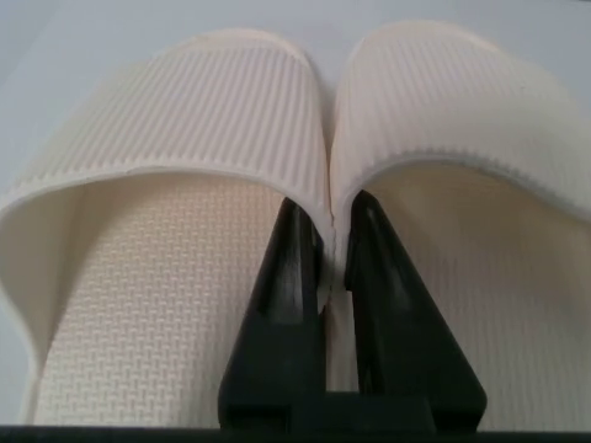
**Question:** Could you estimate how far the surface at <219, 316> is from the camera?
**Answer:** It's 0.133 metres away.

**Question:** does the surface at <75, 83> sit further than 0.3 metres away from the lens
Answer yes or no.
**Answer:** No

**Question:** How far away from the viewer does the surface at <257, 75> sit?
**Answer:** About 0.155 metres from the camera.

**Question:** The surface at <185, 247> — depth?
**Answer:** 0.145 metres from the camera.

